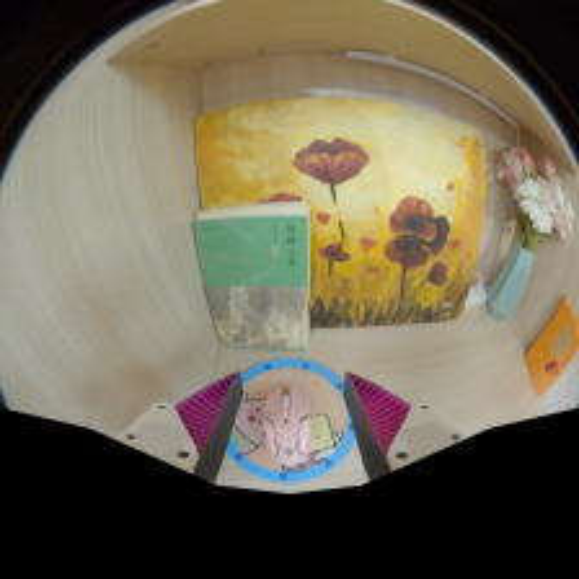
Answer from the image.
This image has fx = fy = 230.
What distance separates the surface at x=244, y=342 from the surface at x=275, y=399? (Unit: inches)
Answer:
5.2 inches.
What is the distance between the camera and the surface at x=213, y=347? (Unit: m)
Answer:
0.390 metres.
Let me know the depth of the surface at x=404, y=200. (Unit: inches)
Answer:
11.6 inches.
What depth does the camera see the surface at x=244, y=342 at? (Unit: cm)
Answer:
40.1 centimetres.
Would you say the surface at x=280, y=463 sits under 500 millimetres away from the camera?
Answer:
Yep.
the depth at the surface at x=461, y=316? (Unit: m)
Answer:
0.401 metres.
